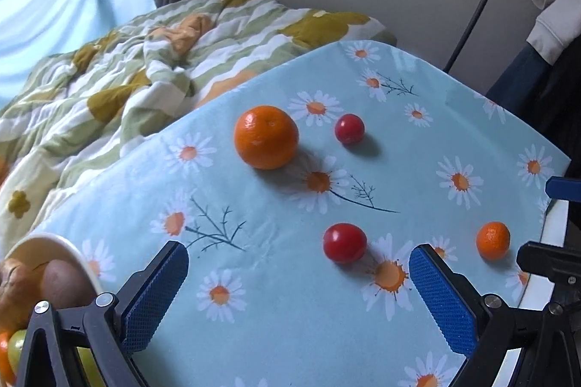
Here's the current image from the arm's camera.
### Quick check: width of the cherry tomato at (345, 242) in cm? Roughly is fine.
3

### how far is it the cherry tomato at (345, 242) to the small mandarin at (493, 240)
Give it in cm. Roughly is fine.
14

